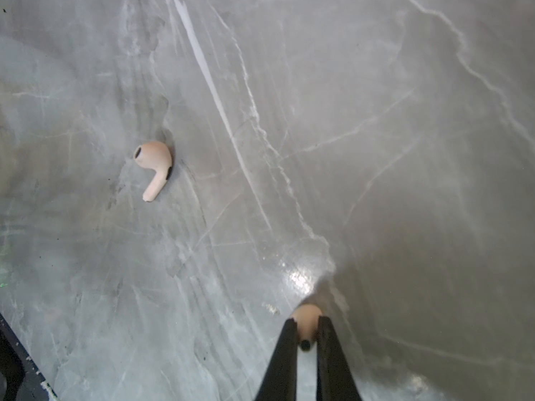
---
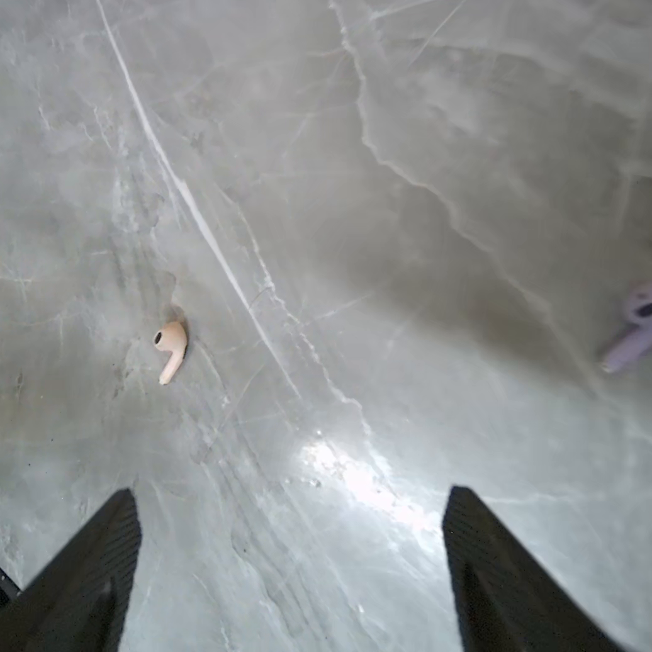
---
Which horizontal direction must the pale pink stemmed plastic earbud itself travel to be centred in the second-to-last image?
right
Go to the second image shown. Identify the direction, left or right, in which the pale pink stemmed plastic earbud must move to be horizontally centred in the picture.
right
